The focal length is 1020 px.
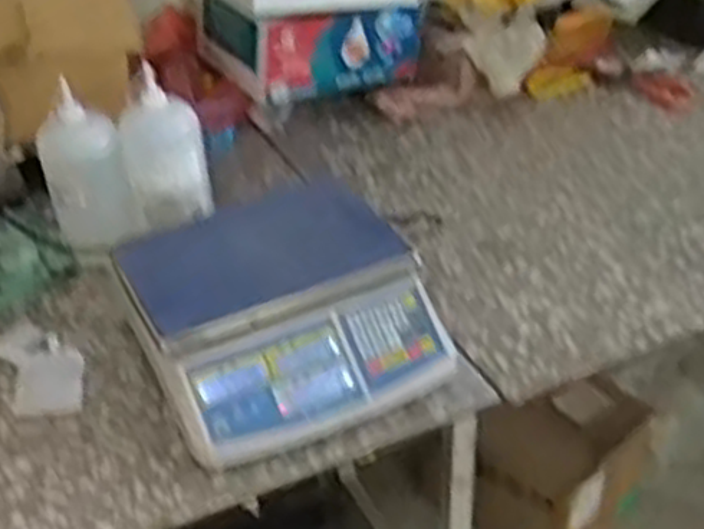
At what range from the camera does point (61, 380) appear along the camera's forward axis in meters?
1.05

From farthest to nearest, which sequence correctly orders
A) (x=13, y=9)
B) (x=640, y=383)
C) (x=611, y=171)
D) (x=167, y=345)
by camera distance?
1. (x=640, y=383)
2. (x=611, y=171)
3. (x=13, y=9)
4. (x=167, y=345)

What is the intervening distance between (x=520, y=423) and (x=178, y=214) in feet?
2.18

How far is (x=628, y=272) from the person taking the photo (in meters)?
1.13

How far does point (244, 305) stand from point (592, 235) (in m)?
0.45

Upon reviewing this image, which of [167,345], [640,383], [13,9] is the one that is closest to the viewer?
[167,345]

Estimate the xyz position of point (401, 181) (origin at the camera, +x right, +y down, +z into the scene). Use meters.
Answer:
(0.061, -0.103, 1.304)

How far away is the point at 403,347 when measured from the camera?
3.207 feet

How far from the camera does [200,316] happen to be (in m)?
0.94

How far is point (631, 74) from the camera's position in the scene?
1.44 m

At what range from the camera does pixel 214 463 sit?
92.2 cm

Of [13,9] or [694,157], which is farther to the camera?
[694,157]

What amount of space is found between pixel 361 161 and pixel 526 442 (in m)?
0.53

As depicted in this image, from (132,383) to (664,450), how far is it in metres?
1.01

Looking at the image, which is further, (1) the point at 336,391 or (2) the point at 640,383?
(2) the point at 640,383

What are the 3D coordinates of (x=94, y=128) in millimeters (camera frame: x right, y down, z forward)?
(-286, -150, 1124)

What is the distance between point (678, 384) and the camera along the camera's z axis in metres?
1.68

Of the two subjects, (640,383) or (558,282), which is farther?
(640,383)

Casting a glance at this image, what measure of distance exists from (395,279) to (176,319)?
216 millimetres

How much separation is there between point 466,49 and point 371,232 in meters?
0.45

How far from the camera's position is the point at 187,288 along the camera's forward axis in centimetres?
97.5

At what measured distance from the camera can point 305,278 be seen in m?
0.99

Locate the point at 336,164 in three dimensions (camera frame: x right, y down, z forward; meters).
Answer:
(-0.021, -0.131, 1.355)
